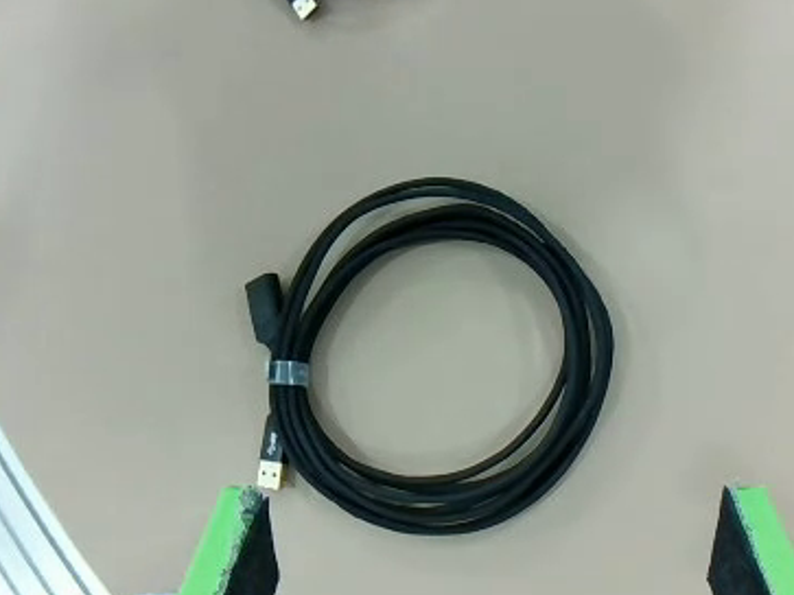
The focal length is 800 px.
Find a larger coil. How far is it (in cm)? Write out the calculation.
Position in the image: (591, 357)
Edge pixels: (292, 470), (571, 255)
Apparent size = √((571 - 292)² + (470 - 255)²) = 352 px
Real size ≈ 15.5 cm
Distance = focal length × real size / apparent size = 800 × 15.5 / 352 = 35.2 cm
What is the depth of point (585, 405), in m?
0.33
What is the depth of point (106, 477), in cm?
37.4
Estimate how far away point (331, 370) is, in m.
0.37
